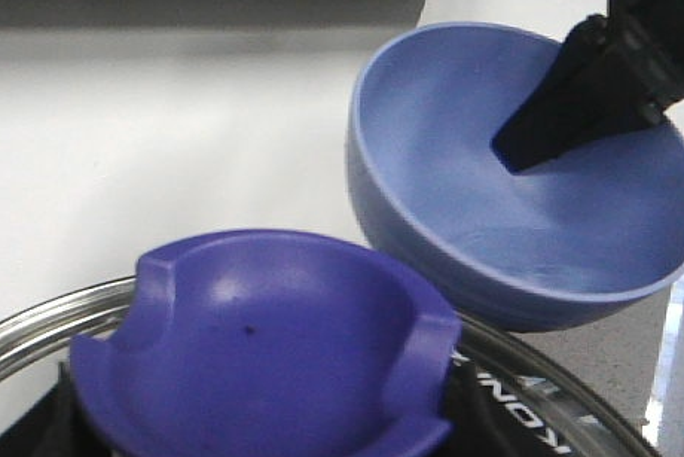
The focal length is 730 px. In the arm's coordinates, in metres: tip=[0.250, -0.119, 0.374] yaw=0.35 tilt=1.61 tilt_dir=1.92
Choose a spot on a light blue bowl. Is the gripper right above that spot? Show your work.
Light blue bowl: pixel (550, 246)
Going straight down, the gripper lands at: (270, 414)
Offset right in the image ≈ 0.127 m
Offset up in the image ≈ 0.209 m
Image right, in the arm's axes = (cos(yaw), sin(yaw)) = (cos(0.35), sin(0.35)) = (0.939, 0.343)
Image up, in the arm's axes = (-sin(yaw), cos(yaw)) = (-0.343, 0.939)
Move = offset right * image right + offset up * image up = 0.127 * (0.939, 0.343) + 0.209 * (-0.343, 0.939) = (0.048, 0.240) m
New position = tip + move = (0.250, -0.119) + (0.048, 0.240) = (0.298, 0.121) m
Distance to move = sqrt(0.048^2 + 0.240^2) = 0.245 m
Lined up (within 0.02 m)? 0.245 >= 0.02, so no
